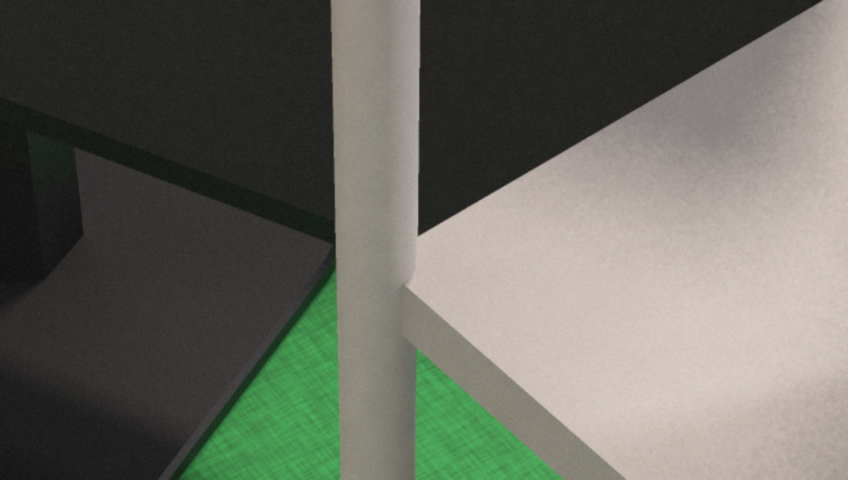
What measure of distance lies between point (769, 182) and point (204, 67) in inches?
10.44

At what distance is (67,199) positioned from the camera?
0.957 m

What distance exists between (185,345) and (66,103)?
10.6cm

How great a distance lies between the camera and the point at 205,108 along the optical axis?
0.846 m

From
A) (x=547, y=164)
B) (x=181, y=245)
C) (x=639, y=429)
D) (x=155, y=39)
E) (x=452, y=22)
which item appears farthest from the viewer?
(x=181, y=245)

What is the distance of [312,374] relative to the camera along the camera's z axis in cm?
94.5

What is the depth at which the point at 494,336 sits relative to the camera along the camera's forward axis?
0.580 meters

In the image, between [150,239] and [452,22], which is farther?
[150,239]

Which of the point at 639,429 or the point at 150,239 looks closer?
the point at 639,429

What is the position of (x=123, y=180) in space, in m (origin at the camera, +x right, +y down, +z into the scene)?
(-0.107, -0.021, 0.997)

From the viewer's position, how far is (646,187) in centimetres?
61.2

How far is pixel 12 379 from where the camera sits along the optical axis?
36.59 inches

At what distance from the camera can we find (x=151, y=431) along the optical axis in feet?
2.998

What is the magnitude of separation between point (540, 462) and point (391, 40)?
397mm

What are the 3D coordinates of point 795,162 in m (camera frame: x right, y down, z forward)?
(0.082, -0.017, 0.618)

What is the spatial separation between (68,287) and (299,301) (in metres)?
0.080

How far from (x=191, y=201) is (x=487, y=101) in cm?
22.8

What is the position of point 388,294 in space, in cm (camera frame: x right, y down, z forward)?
(-0.7, 1.2, 59.1)

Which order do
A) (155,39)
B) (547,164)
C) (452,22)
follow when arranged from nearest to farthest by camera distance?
(547,164) < (452,22) < (155,39)

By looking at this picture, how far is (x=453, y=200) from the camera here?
82.0cm

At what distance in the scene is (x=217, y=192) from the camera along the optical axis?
34.27 inches

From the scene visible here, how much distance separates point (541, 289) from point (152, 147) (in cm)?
30.4

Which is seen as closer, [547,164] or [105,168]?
[547,164]
